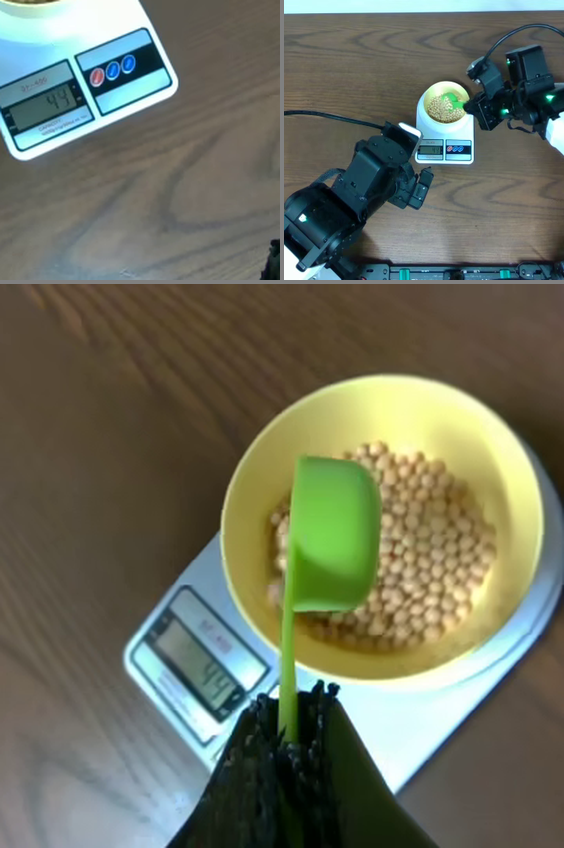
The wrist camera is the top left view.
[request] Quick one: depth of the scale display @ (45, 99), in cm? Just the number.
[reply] 34
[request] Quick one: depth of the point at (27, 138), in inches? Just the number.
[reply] 13
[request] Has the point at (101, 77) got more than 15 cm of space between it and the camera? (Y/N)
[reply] Y
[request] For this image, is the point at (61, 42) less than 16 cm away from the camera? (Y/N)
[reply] N
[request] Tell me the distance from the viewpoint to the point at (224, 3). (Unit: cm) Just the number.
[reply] 42
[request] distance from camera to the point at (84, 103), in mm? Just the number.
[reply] 352
